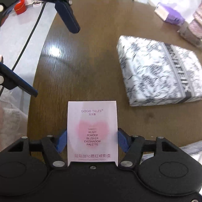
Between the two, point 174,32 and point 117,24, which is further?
point 174,32

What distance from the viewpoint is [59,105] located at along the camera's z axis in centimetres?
20.9

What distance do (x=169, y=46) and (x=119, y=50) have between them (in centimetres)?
15.1

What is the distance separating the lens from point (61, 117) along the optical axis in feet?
0.66

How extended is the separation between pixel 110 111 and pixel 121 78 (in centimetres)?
12.8

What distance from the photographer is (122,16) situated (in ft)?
1.09

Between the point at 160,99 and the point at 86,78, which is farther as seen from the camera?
the point at 86,78

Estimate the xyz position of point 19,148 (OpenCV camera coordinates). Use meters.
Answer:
(-0.061, 0.037, 0.066)

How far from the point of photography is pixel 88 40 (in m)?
0.27

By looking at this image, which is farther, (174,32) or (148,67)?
(174,32)

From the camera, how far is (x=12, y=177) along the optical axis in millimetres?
34

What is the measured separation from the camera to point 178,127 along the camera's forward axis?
0.733 ft

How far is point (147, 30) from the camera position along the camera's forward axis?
0.32 m

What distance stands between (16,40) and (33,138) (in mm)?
1755

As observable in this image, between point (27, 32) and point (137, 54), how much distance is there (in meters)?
1.76

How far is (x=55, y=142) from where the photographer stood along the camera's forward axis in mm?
89

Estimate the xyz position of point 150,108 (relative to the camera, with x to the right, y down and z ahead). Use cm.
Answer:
(10.5, 1.5, 22.9)

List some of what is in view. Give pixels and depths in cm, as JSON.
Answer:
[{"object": "small pink cardboard palette box", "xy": [92, 132], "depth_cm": 12.7}]
